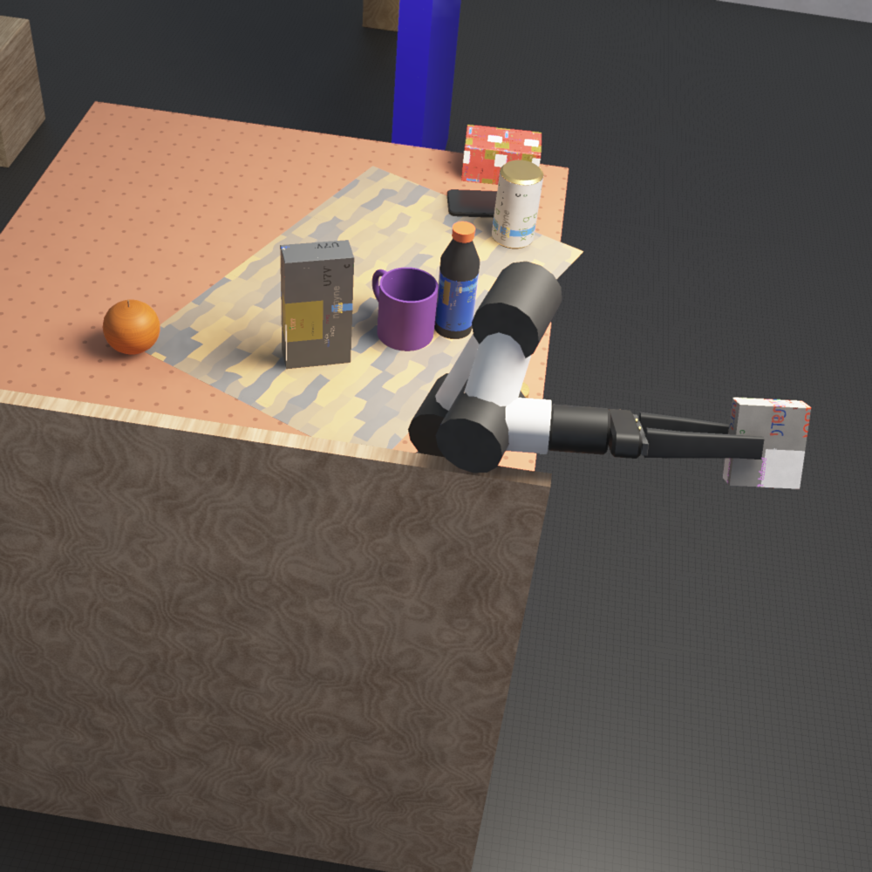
Prompt: Guess how far the bottle at x=457, y=283 is from the lens. Answer in centimetres. Round it. Write numbers in words.
Response: one hundred sixty-two centimetres

Prompt: distance from camera to the box at x=316, y=303? Answer in centimetres. Round it. Write numbers in words.
Response: one hundred fifty-five centimetres

Prompt: Which one is more in the foreground, the spot at x=741, y=247 or the can at x=517, y=204?
Response: the can at x=517, y=204

Prompt: Next: depth of the spot at x=194, y=672 minus depth of the spot at x=749, y=483. Answer in centimetres. Round it. Write numbers in words.
Response: thirty-six centimetres

Prompt: Where along the depth axis is the spot at x=725, y=144, counting from the camera? Answer in centimetres. Round it. Write numbers in words.
Response: three hundred sixty-five centimetres

Prompt: If I'm looking through this camera, how far away is the spot at x=444, y=146? Answer in centimetres. Round it. Write numbers in words.
Response: three hundred forty-five centimetres

Prompt: Tell me the distance from the camera to the spot at x=442, y=446. Answer in centimetres. Round it. Write numbers in words.
Response: one hundred twenty-five centimetres

Prompt: What's the z-distance of the spot at x=305, y=316 from the camera? Answer in centimetres. Round it. Write numbers in words.
Response: one hundred fifty-six centimetres

